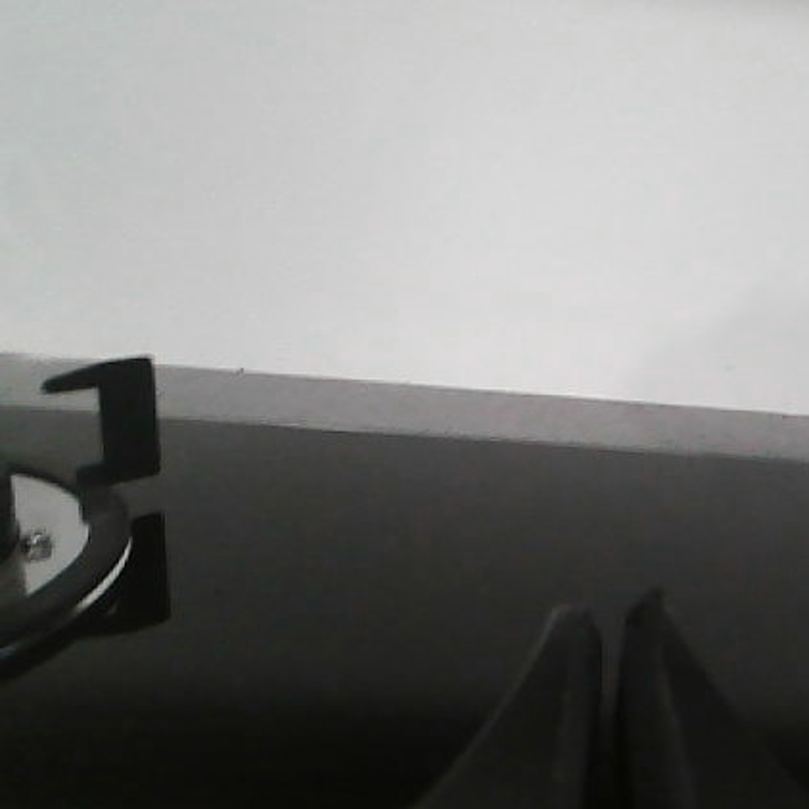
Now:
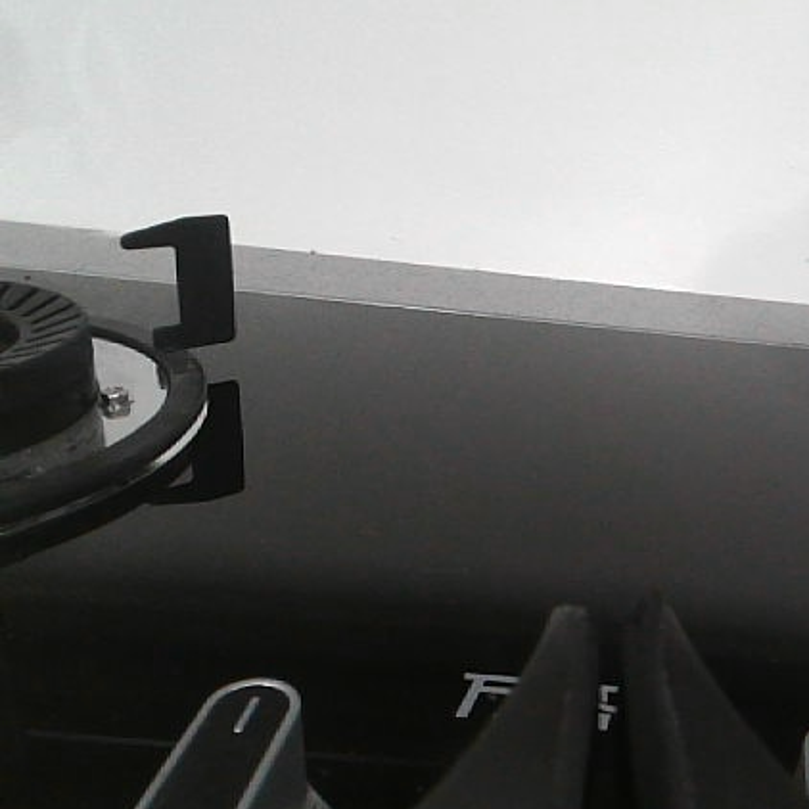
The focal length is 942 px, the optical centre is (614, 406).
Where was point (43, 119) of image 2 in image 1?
out of view
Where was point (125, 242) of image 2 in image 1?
[49, 386]
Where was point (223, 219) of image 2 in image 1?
[146, 360]
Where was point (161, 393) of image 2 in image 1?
[84, 534]
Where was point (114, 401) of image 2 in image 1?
[35, 544]
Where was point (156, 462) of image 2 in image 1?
[79, 606]
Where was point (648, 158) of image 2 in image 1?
[572, 275]
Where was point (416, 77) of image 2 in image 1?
[345, 202]
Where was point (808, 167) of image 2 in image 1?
[723, 282]
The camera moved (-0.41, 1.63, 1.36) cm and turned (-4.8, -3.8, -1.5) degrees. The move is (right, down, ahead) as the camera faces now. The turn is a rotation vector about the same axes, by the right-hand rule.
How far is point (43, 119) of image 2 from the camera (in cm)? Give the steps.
Match in image 1: out of view, so can't triangulate
Depth ≈ 53.7 cm
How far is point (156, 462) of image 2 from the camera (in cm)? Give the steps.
Match in image 1: (79, 606)
Lens distortion: small
Without the rotation = (79, 606) rotated by (4.8, 3.8, 1.5) degrees = (161, 507)
Parallax in y = 507 − 462 = 45 px
Pixels from centre = 507 − 406 = 101 px
Depth = (focal length × move down − pixels from centre × move ahead) / parallax = (942 × 1.63 − 101 × 1.36) / 45 = (1535.46 − 137.36) / 45 = 1398.1 / 45 = 31.1 cm
